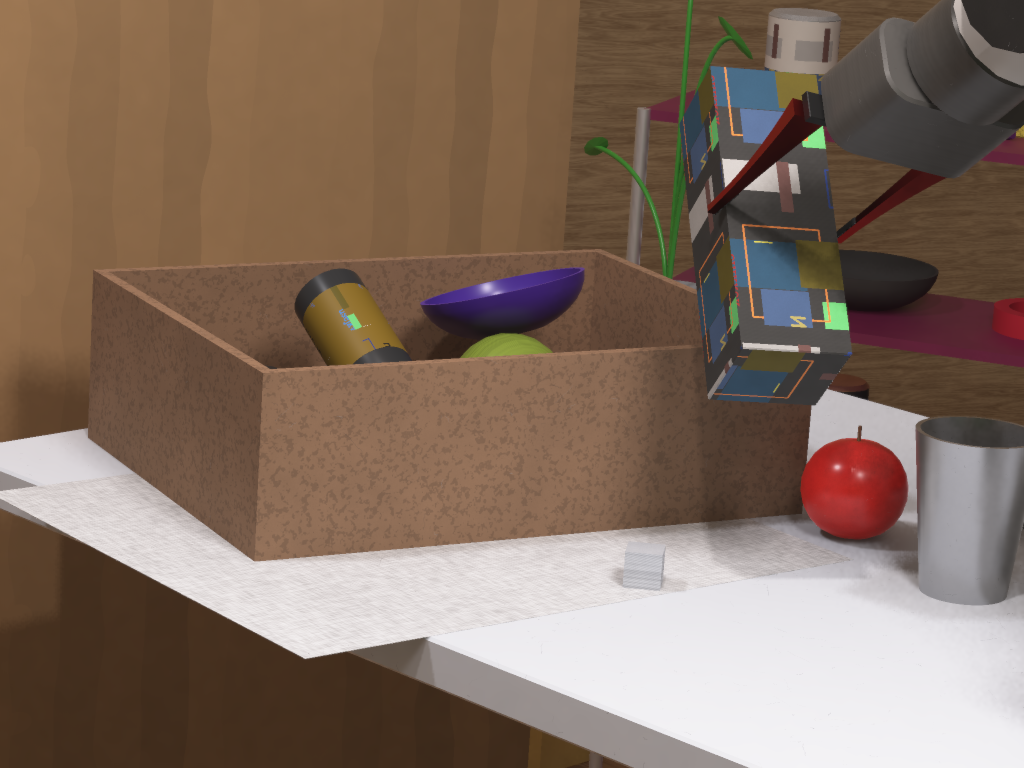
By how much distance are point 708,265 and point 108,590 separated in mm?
688

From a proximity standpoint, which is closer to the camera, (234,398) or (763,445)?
(234,398)

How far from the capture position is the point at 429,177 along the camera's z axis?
2561mm

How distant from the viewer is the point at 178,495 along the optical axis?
205.4 centimetres

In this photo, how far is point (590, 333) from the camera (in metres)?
2.360

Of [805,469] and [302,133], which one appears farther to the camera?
[302,133]

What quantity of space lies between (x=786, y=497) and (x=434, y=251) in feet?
1.829

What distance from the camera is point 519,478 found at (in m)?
2.019

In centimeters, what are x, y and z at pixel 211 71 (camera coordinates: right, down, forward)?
(-22.7, -23.6, 237.7)

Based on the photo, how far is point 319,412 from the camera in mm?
1941

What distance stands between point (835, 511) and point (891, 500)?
0.122ft

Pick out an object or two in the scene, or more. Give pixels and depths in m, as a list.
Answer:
- cup (968, 507): 1.931 m
- block (644, 566): 1.937 m

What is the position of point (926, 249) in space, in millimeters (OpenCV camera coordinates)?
(687, -223, 5229)

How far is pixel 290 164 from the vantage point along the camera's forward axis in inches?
96.57

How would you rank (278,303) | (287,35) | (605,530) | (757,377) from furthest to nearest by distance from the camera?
(287,35)
(278,303)
(605,530)
(757,377)

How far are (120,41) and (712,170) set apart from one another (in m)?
0.570

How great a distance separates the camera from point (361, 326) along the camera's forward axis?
2.112 m

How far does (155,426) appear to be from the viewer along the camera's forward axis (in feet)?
6.836
